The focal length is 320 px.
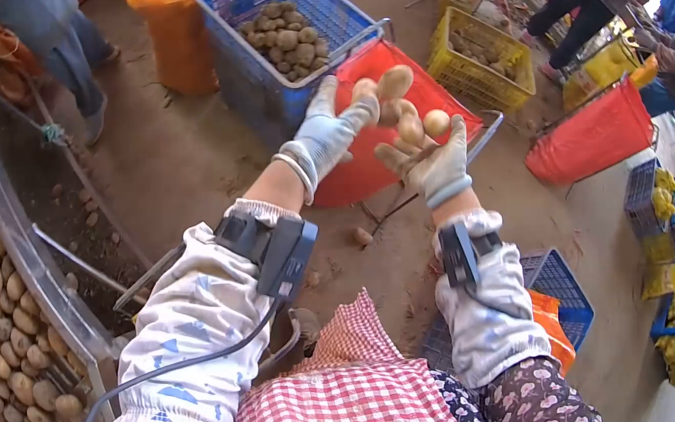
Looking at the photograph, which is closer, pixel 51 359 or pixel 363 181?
pixel 51 359

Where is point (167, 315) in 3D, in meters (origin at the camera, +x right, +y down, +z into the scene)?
(-0.135, 0.087, 0.217)

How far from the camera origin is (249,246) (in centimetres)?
26.7

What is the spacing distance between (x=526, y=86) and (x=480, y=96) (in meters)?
0.26

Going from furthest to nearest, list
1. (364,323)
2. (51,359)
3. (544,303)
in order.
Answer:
1. (544,303)
2. (364,323)
3. (51,359)

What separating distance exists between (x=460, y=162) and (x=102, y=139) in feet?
4.99

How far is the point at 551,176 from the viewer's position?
1.35 metres

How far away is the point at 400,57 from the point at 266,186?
554 mm

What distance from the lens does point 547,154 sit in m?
1.35

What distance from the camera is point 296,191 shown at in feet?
0.97

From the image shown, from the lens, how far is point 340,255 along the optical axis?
48.97 inches

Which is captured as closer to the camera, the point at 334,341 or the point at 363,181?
the point at 334,341

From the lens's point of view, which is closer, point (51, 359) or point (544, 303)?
point (51, 359)

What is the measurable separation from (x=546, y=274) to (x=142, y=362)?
150.6 centimetres

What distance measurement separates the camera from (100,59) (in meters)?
1.10

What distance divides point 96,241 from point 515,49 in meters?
2.33

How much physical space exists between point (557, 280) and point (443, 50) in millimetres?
1188

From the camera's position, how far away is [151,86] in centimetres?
124.3

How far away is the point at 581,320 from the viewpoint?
106.4cm

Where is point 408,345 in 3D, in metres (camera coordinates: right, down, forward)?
(0.315, 0.576, 1.246)

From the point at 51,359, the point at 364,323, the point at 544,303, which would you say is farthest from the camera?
the point at 544,303

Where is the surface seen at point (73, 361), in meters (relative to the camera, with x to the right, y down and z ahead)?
(-0.422, 0.258, 0.332)

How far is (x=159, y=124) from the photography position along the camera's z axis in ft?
4.00
